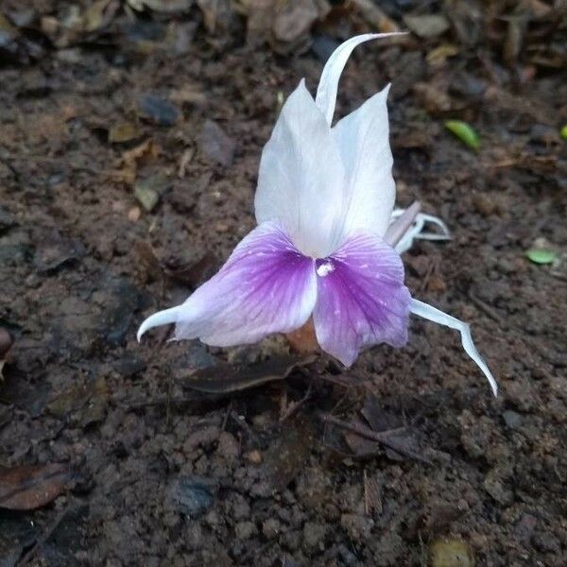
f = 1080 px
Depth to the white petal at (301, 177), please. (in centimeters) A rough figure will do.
30 cm
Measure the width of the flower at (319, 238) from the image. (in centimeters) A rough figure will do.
8 cm
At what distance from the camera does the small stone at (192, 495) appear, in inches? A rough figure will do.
12 in
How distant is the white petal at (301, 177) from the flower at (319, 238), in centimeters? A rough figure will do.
2 cm
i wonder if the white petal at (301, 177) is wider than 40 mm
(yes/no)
No
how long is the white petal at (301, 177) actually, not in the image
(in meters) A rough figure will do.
0.05 m
